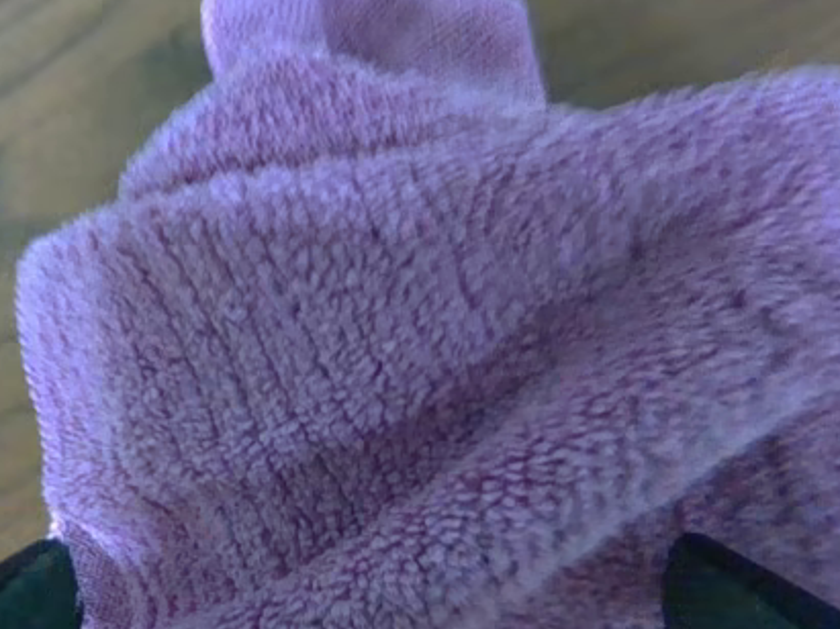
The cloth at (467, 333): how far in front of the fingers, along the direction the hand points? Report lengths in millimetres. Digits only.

18

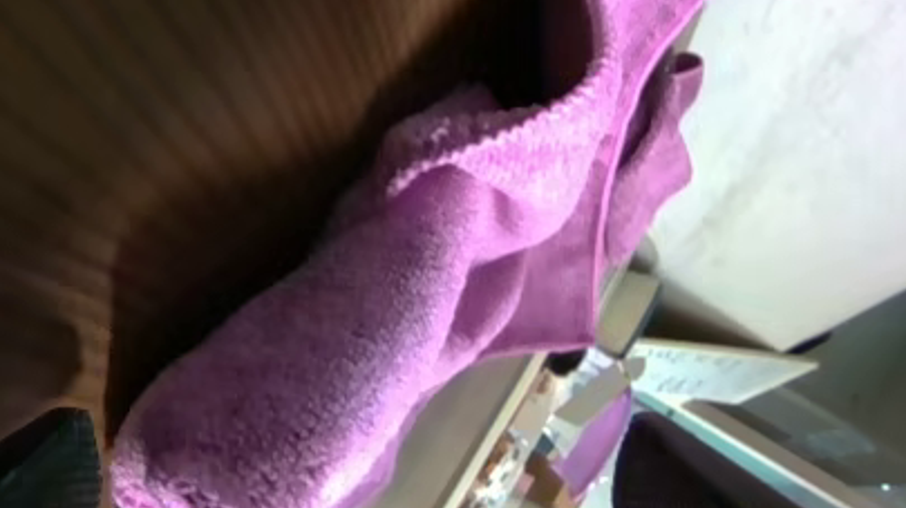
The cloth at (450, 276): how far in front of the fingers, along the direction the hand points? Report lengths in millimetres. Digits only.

44

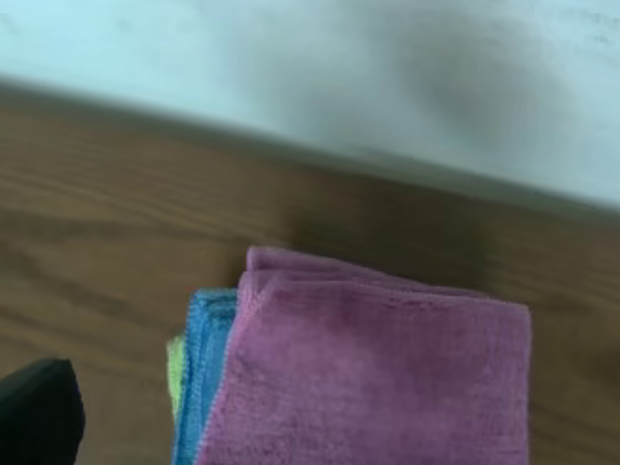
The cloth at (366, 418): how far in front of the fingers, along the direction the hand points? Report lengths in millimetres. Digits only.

131

